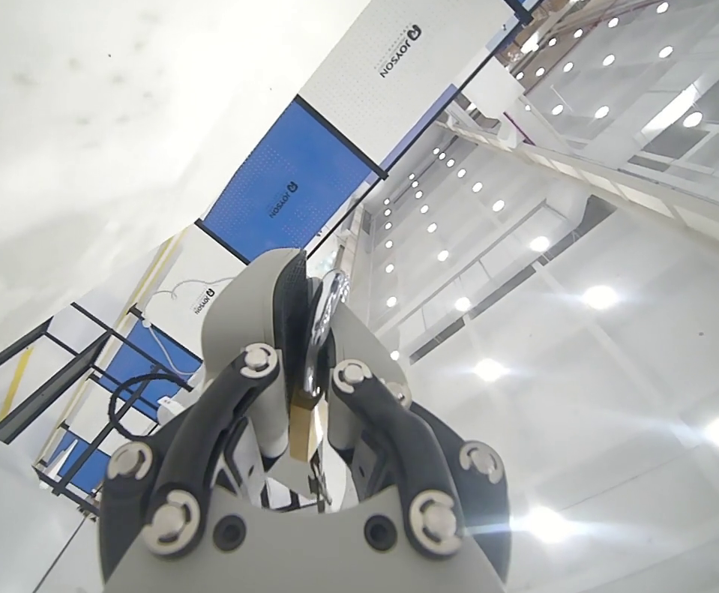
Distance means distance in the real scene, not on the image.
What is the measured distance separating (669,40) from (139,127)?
11.355m

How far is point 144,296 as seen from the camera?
4.013m

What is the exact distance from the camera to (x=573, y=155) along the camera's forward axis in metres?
8.305

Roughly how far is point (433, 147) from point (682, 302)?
9042 mm

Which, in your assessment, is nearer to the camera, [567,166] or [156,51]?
[156,51]

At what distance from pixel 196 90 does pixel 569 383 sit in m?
7.505

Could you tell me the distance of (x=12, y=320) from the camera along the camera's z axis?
23.9 cm

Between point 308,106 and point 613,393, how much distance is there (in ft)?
20.163

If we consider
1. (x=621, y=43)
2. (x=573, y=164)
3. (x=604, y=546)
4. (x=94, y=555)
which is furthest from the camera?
(x=621, y=43)

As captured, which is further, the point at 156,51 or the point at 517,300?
the point at 517,300

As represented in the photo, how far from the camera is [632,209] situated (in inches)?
280.00

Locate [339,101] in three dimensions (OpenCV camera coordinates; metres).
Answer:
(-0.146, -1.459, 2.627)

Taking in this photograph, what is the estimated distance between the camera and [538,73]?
1097.3 centimetres

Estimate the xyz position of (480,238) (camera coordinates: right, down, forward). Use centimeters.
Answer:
(324.7, -157.8, 1004.5)

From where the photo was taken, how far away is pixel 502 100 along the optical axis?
925.4cm

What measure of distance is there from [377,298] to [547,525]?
24.756 feet

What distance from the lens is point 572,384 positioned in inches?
255.16

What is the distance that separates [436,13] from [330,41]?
7.902 feet

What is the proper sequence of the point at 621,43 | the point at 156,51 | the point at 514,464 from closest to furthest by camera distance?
the point at 156,51, the point at 514,464, the point at 621,43

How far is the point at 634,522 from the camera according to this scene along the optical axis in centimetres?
492.0

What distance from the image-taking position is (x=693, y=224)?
19.402 feet

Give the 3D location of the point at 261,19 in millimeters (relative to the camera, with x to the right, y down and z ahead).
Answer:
(-65, -186, 224)
